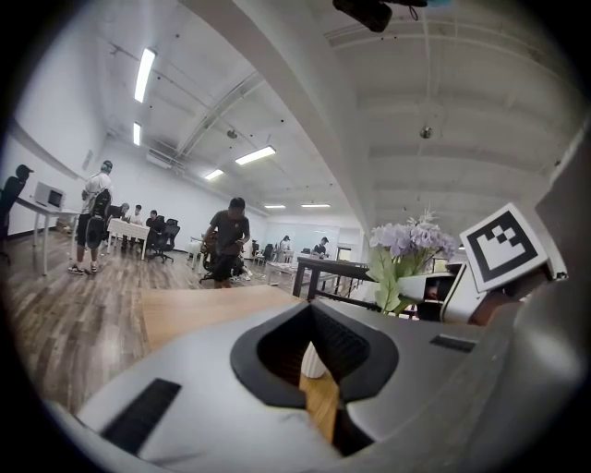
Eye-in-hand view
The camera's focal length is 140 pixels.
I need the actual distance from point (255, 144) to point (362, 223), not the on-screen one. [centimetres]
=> 346 centimetres.
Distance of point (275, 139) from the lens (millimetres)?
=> 2803 millimetres.
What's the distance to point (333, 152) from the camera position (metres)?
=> 1.31 metres.
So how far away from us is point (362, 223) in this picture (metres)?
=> 3.60 metres.
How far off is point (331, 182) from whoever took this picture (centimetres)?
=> 436 centimetres.
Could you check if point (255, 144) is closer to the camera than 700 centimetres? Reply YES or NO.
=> YES.
